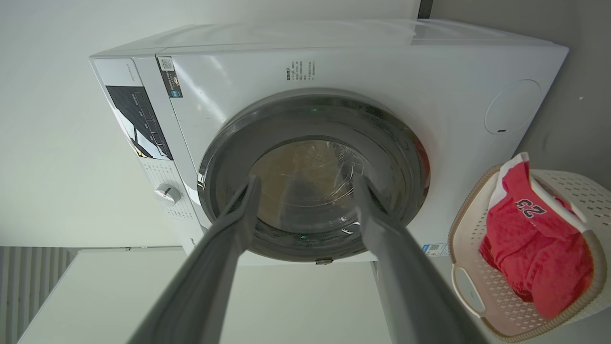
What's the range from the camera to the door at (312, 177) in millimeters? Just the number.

560

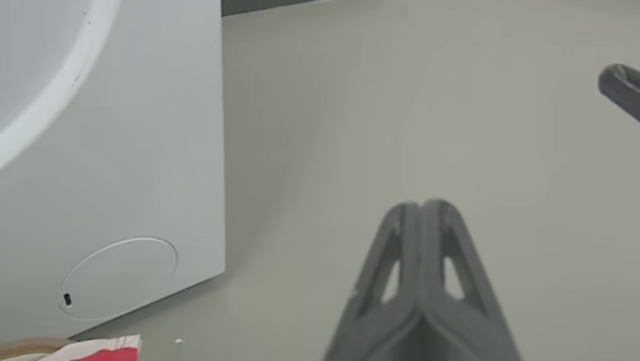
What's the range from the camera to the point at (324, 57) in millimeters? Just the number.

1149

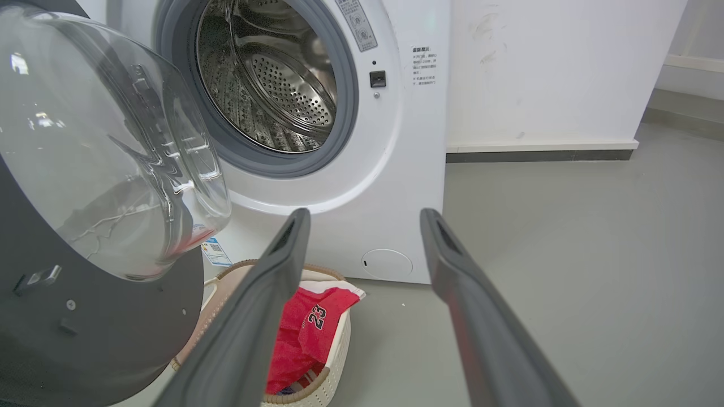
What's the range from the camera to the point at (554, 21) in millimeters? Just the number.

759

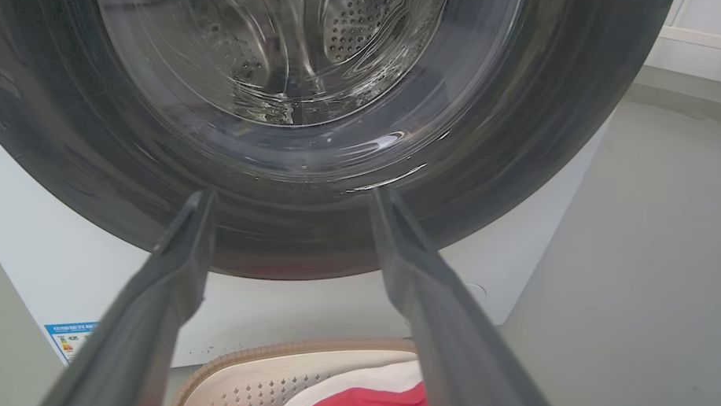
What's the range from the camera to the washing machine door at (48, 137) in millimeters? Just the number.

241

